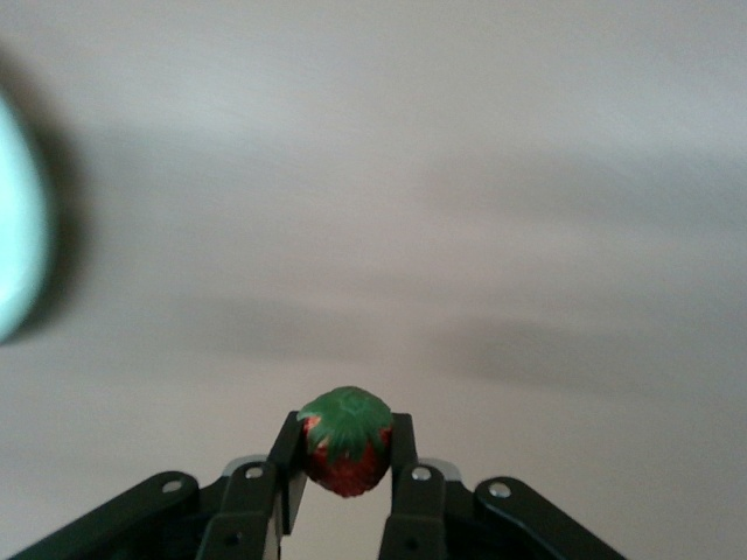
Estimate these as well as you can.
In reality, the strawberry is 26 millimeters wide.
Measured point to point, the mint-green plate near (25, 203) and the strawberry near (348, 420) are 213 millimeters apart.
